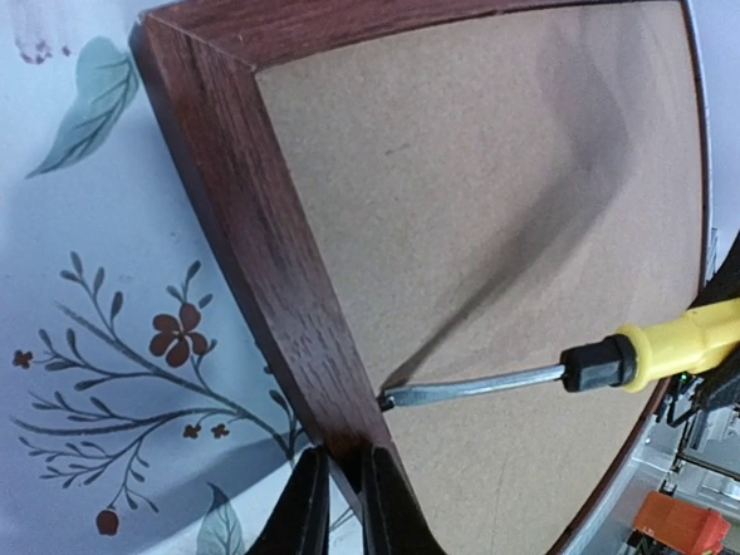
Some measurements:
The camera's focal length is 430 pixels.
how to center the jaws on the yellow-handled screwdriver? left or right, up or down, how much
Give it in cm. 9.5 cm to the right, then 2.5 cm up
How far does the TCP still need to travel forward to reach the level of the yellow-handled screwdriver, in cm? 0.6 cm
